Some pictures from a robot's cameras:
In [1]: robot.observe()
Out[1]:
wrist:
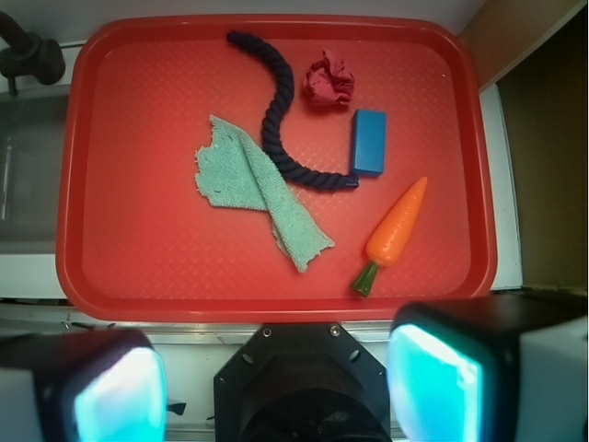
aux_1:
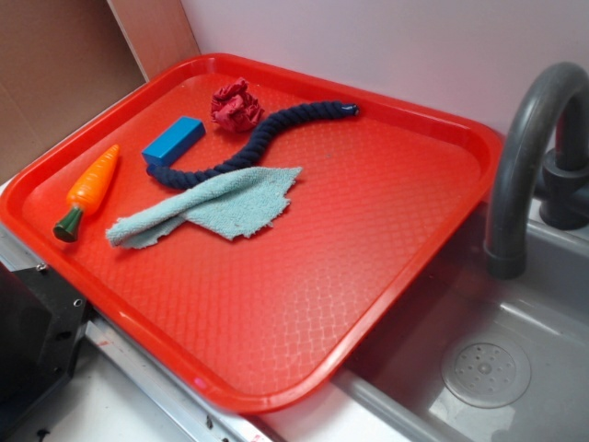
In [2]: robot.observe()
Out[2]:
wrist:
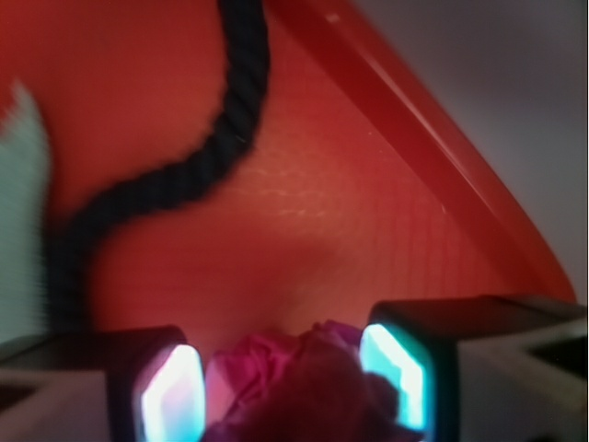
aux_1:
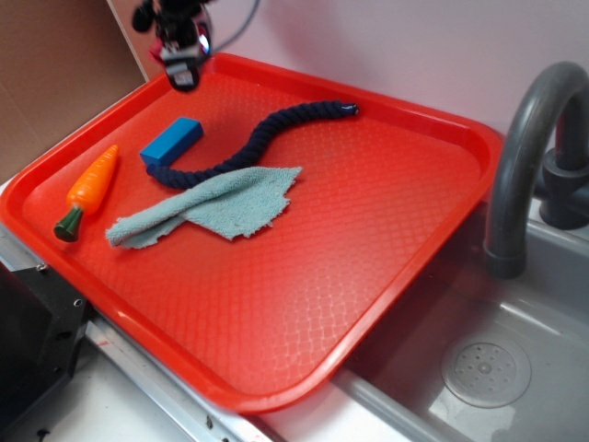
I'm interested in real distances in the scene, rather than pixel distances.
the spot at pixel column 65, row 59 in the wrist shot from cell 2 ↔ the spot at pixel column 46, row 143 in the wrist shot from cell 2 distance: 4.0 centimetres.
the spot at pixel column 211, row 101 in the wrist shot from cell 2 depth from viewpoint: 13.3 centimetres.
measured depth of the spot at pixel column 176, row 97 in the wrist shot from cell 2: 13.2 centimetres.
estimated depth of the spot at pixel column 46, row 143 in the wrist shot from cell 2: 13.1 centimetres.
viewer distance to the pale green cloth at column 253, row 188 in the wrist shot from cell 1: 30.4 centimetres.
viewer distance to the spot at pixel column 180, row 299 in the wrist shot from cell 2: 13.8 centimetres.
